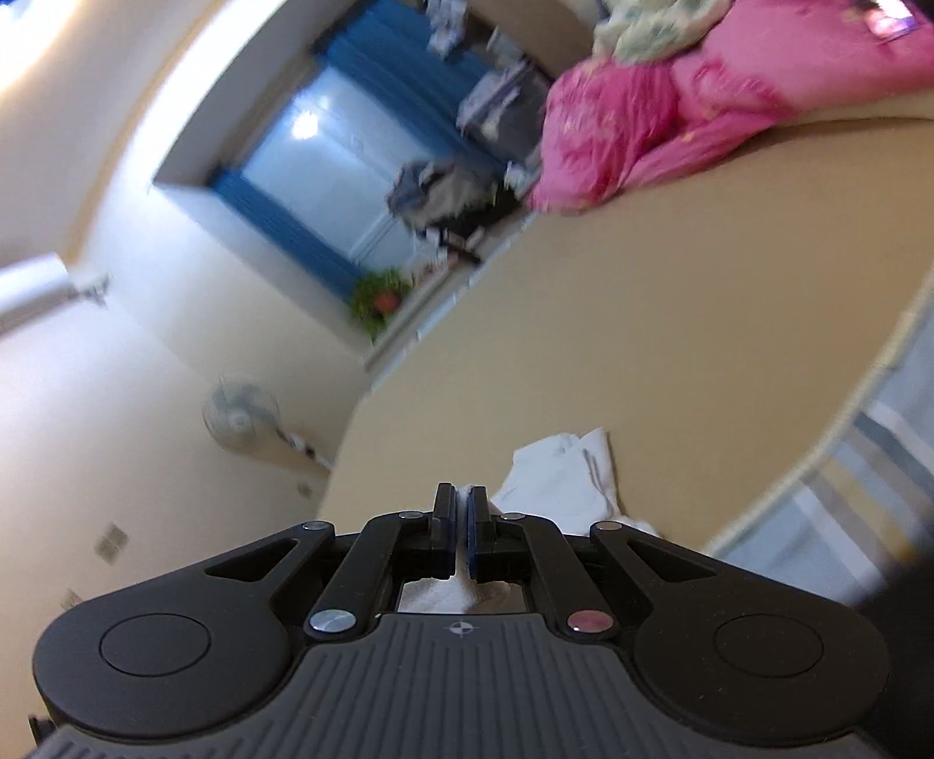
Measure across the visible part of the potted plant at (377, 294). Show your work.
Real span: about 41.6 cm
Endpoints: (359, 323), (395, 268)
Apparent span = sqrt((395 - 359)^2 + (323 - 268)^2) = 66 px
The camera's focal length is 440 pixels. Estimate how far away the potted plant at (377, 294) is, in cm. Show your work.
Distance from the camera = focal length * real span / apparent span = 440 * 41.6 / 66 = 277.3 cm
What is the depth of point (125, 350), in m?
2.106
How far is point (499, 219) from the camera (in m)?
2.172
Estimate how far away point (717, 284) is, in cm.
50.5
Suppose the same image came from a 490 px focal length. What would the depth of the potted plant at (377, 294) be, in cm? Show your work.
Distance from the camera = focal length * real span / apparent span = 490 * 41.6 / 66 = 308.8 cm
